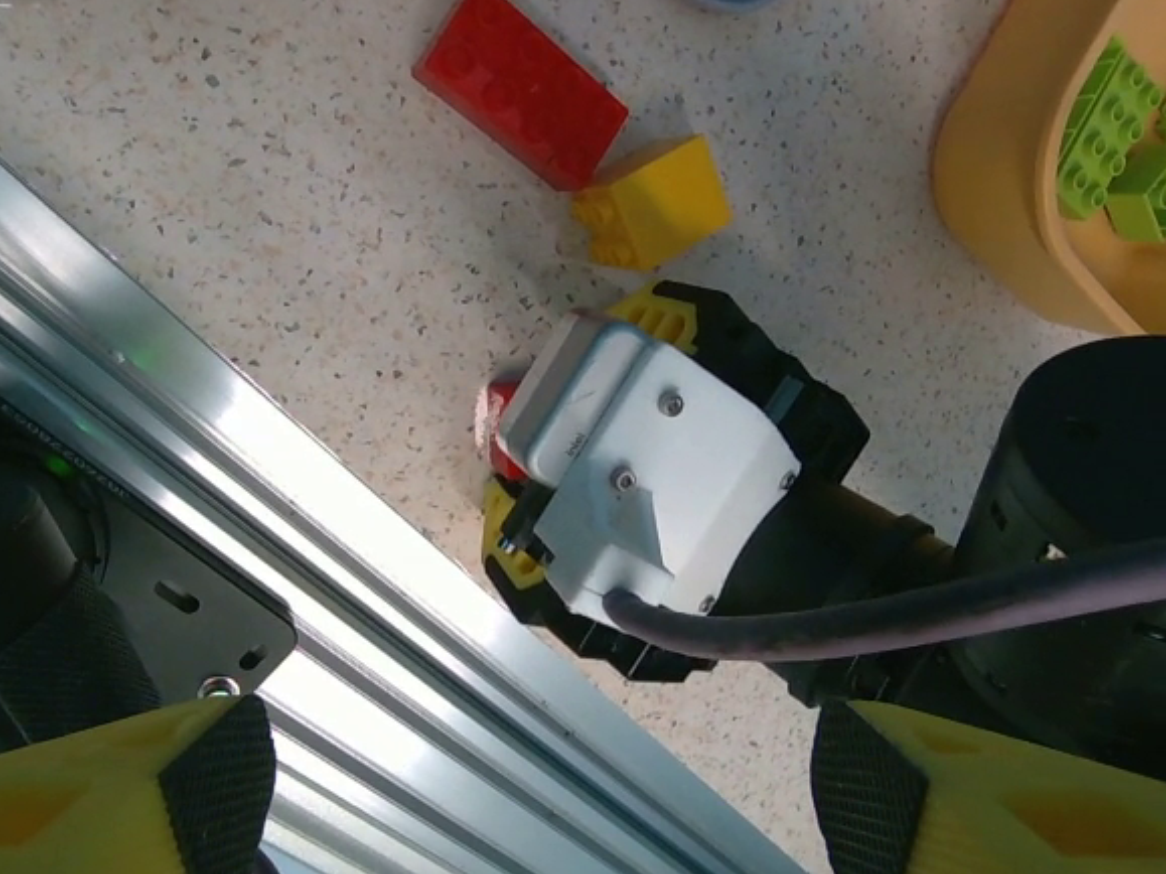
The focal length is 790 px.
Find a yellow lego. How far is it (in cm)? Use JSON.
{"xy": [655, 204], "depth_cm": 25.8}
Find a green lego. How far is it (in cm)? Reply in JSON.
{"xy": [1142, 194], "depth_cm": 34.8}
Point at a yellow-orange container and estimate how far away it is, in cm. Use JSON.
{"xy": [1080, 274], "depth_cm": 29.1}
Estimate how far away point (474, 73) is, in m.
0.237
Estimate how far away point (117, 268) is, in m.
0.237
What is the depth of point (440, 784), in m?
0.333
